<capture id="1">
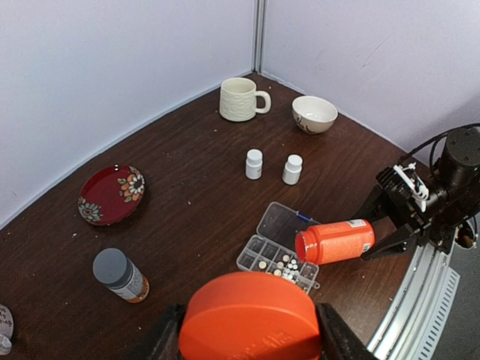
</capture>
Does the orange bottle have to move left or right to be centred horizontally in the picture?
Left.
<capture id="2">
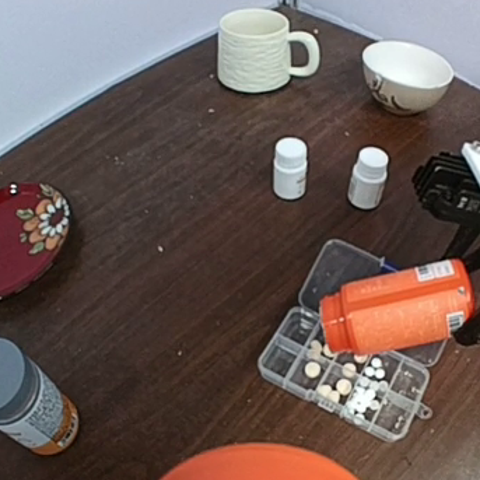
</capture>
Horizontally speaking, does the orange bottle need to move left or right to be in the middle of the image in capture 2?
Left.
